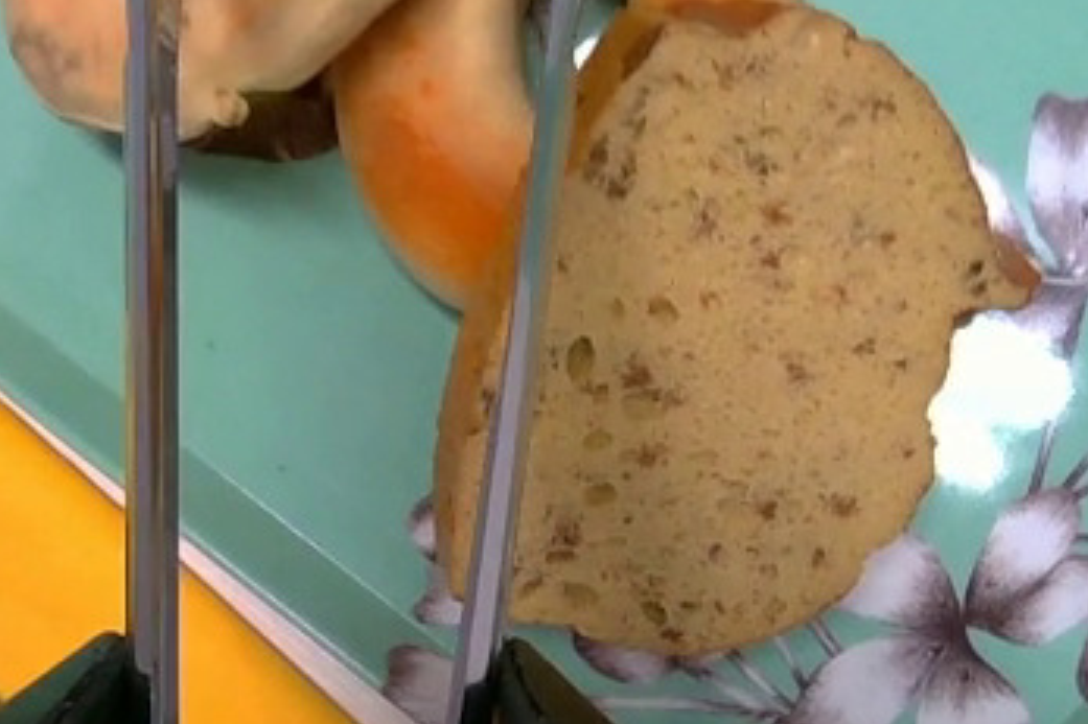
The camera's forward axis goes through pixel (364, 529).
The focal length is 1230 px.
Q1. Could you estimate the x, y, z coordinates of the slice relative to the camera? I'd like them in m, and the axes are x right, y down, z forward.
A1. (0.061, -0.033, 0.196)

